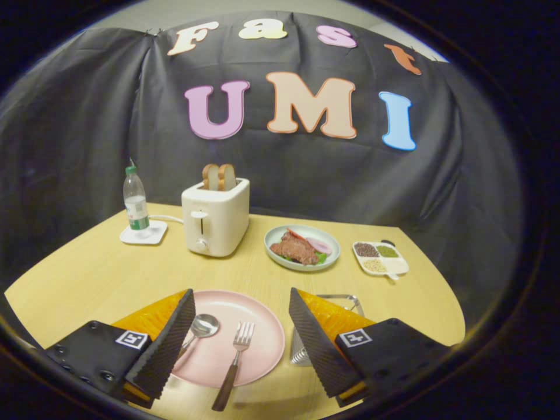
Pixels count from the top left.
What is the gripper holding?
The gripper isn't holding anything; its jaws are open.
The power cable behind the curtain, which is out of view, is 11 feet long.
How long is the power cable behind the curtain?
The power cable behind the curtain is 11 feet long.
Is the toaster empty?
No, there is bread sticking out of the top of the toaster.
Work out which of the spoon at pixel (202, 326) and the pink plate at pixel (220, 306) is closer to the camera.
spoon
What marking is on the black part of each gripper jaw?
Each one has a small square black-and-white marker on it.
